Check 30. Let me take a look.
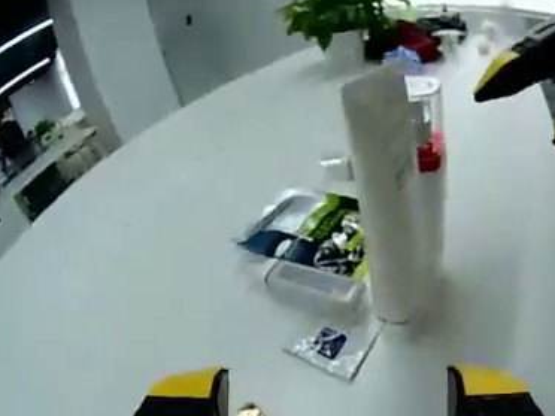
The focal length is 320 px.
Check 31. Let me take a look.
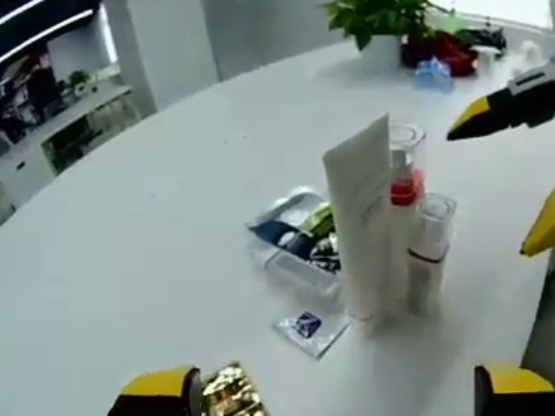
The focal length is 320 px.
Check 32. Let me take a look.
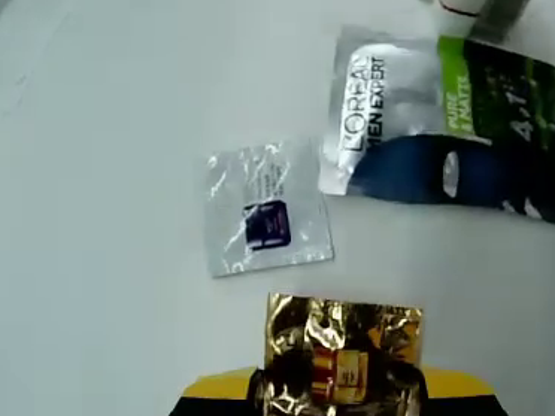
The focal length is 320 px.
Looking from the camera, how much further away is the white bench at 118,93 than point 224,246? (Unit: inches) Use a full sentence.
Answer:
The range offset of the white bench at 118,93 beyond point 224,246 is 1.9 inches.
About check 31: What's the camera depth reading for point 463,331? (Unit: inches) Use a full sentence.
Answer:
Relative to the camera, point 463,331 sits at a depth of 9.1 inches.
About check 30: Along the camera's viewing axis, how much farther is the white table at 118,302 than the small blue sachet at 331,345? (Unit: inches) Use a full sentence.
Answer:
Subtracting the depth of the small blue sachet at 331,345 from that of the white table at 118,302 gives 4.8 inches.
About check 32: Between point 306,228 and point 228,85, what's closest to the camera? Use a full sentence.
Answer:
Of point 306,228 and point 228,85, the lower depth value goes to point 306,228.
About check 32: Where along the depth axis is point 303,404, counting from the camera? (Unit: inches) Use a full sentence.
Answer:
The distance from the camera to point 303,404 comes out to 4.5 inches.
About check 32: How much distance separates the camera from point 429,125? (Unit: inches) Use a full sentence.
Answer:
Point 429,125 lies at roughly 5.9 inches from the camera.
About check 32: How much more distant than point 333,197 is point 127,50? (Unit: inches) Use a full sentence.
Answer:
Seen from the camera, point 127,50 lies further off than point 333,197 by about 2.7 inches.
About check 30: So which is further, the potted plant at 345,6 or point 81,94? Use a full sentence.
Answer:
Given the potted plant at 345,6 and point 81,94, the farther one from the lens is point 81,94.
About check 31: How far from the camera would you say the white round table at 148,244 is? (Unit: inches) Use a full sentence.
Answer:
Seen from the camera, the white round table at 148,244 lies at a depth of 17.4 inches.
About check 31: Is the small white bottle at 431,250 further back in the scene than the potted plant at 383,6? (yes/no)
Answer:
no
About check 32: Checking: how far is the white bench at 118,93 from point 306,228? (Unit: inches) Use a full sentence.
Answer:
A straight line from the white bench at 118,93 to point 306,228 would be 6.9 inches long.
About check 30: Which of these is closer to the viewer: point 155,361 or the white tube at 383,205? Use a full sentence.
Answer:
Between point 155,361 and the white tube at 383,205, the one that comes first in depth is the white tube at 383,205.
